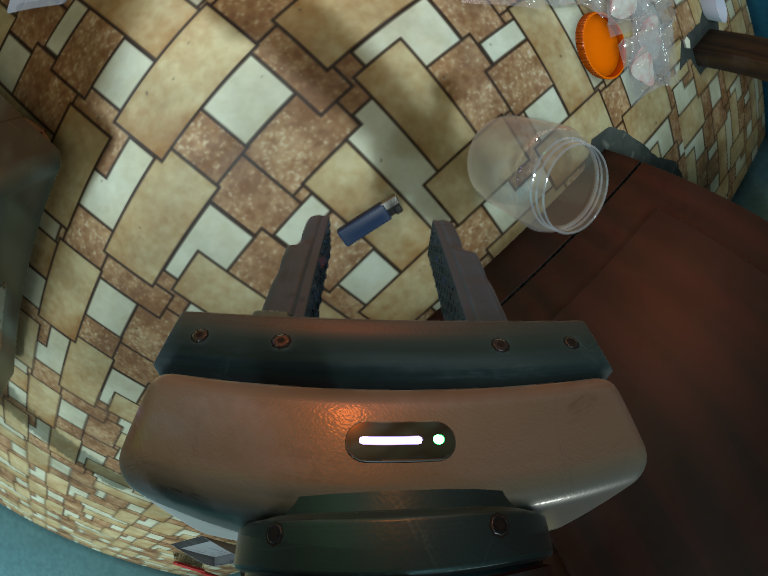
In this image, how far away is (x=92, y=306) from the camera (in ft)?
1.108

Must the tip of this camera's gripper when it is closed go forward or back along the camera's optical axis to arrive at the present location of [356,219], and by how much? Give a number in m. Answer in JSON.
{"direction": "forward", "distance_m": 0.213}

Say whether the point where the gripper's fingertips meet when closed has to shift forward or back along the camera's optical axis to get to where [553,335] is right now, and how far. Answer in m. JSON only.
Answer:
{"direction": "back", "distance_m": 0.084}

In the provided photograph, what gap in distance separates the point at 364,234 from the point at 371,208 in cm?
3.2

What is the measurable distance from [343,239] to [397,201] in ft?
0.251

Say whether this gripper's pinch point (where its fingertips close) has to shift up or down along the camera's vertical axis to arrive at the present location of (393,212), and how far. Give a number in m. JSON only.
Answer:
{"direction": "up", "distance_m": 0.062}

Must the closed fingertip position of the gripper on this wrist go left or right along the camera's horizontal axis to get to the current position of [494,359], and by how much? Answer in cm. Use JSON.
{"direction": "right", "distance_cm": 2.6}

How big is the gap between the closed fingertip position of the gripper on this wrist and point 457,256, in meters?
0.047

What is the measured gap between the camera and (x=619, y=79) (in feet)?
1.161

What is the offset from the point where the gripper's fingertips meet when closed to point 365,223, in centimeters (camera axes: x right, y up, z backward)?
(-2.0, 4.8, -21.7)

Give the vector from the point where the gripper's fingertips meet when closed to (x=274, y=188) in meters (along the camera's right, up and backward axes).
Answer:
(-0.118, 0.083, -0.179)

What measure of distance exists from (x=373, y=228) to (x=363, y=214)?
0.82 inches

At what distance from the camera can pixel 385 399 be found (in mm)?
60

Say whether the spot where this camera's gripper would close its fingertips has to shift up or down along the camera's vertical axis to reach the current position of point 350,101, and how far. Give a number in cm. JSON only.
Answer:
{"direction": "up", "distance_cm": 17.0}

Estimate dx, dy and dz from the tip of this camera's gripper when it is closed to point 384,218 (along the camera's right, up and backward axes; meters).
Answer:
(0.002, 0.055, -0.219)

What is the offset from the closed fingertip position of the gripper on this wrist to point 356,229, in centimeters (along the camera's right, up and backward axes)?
(-3.0, 4.2, -21.8)

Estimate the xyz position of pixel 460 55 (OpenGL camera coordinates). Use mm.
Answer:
(87, 264, -307)

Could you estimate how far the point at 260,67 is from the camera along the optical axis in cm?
26.8

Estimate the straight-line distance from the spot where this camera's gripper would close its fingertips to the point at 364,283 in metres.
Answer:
0.275

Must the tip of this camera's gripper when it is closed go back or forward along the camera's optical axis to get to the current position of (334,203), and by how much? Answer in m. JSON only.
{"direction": "forward", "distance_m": 0.206}
